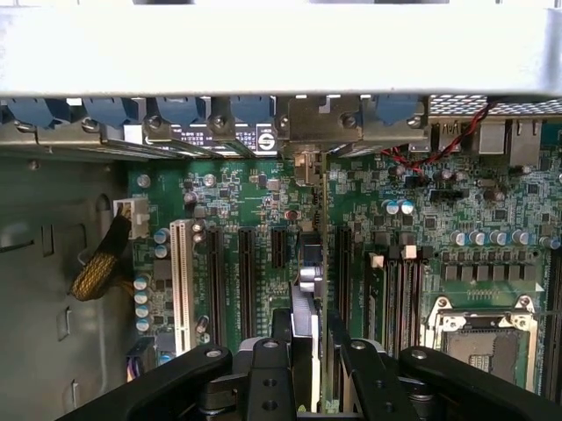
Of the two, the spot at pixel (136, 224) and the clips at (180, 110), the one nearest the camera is the clips at (180, 110).
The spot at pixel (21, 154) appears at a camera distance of 5.0 inches.
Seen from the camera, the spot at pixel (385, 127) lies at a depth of 4.2 inches.
